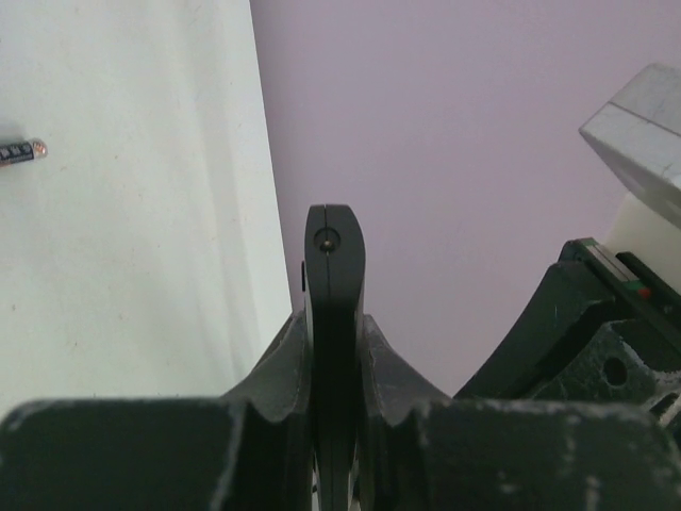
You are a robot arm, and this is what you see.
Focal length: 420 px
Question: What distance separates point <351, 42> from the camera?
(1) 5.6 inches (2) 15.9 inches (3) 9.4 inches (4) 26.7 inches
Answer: (4)

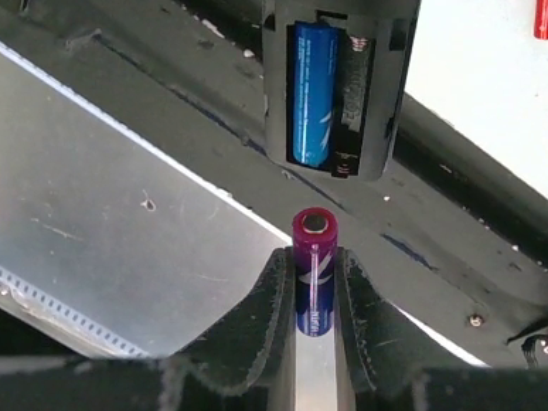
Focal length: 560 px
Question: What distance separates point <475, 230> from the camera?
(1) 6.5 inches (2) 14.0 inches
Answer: (2)

